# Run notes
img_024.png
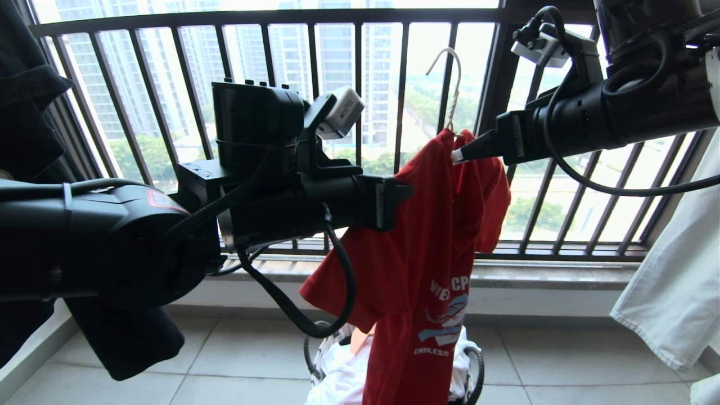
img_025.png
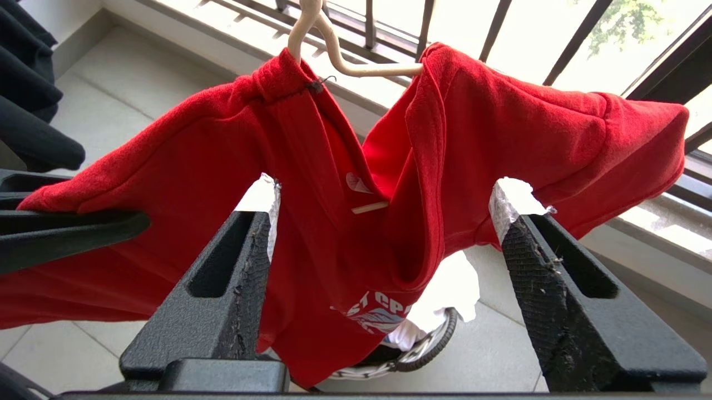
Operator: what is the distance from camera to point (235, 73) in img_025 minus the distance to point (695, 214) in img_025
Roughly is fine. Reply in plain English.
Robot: Seen from the camera, point (235, 73) in img_025 lies further off than point (695, 214) in img_025 by about 18 inches.
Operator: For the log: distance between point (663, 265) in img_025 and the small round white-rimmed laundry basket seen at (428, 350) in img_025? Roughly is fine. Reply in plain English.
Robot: Point (663, 265) in img_025 and the small round white-rimmed laundry basket seen at (428, 350) in img_025 are 21 inches apart.
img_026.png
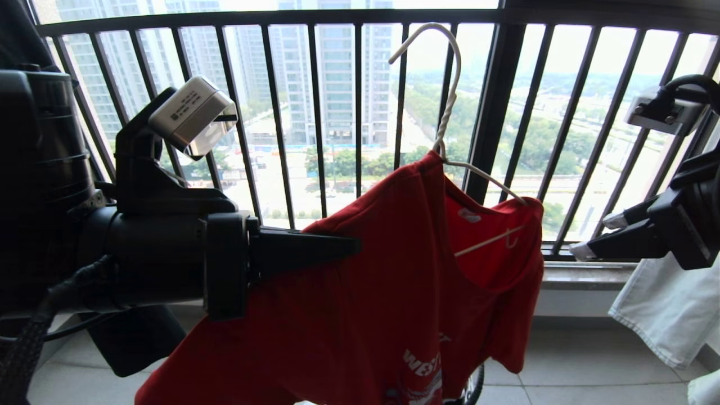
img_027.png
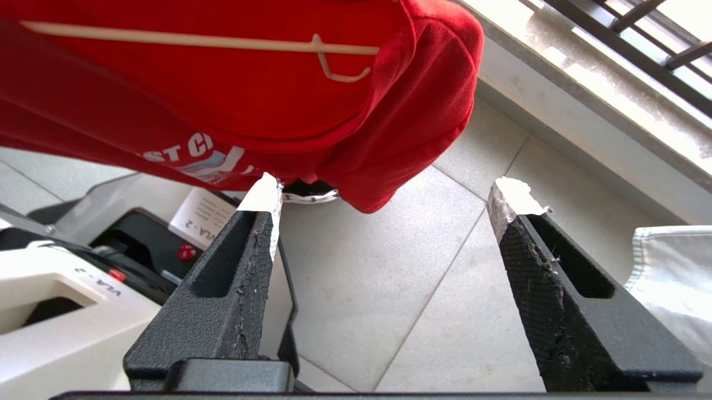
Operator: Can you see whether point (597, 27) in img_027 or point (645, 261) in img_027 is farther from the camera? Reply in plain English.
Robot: From the camera's viewpoint, the farther of point (597, 27) in img_027 and point (645, 261) in img_027 is point (597, 27) in img_027.
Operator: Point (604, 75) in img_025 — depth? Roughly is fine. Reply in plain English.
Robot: The camera is separated from point (604, 75) in img_025 by 24 inches.
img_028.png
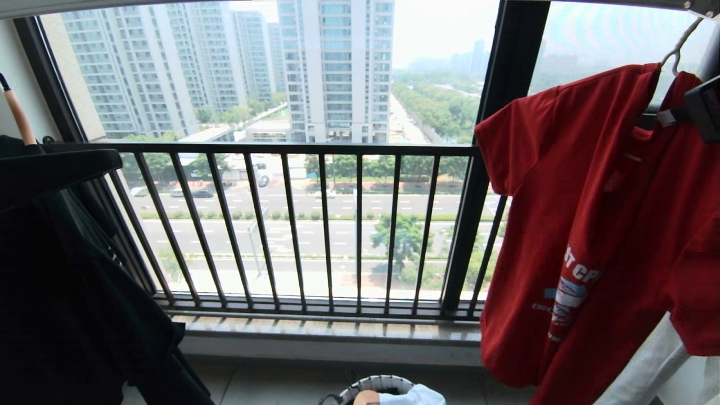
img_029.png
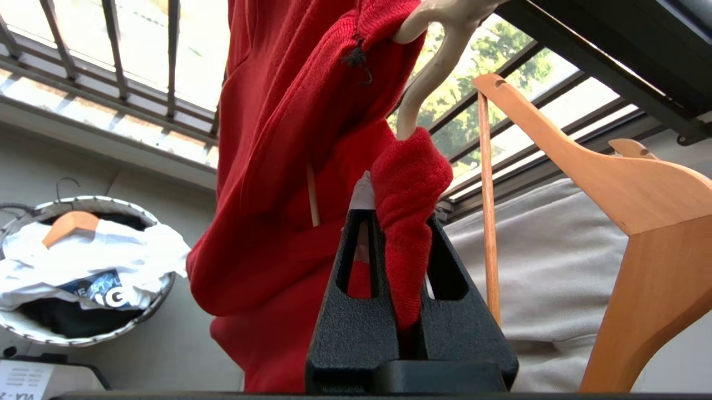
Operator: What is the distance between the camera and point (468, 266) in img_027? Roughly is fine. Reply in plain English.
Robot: The distance between the camera and point (468, 266) in img_027 comes out to 34 inches.
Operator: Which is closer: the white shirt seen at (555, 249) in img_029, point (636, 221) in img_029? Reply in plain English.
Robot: Depth-wise, of the white shirt seen at (555, 249) in img_029 and point (636, 221) in img_029, the nearer is point (636, 221) in img_029.
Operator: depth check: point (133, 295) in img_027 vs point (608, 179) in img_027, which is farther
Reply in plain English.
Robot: In terms of distance to the camera, between point (133, 295) in img_027 and point (608, 179) in img_027 the larger belongs to point (608, 179) in img_027.
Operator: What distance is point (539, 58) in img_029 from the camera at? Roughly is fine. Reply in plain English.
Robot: The camera is separated from point (539, 58) in img_029 by 28 inches.
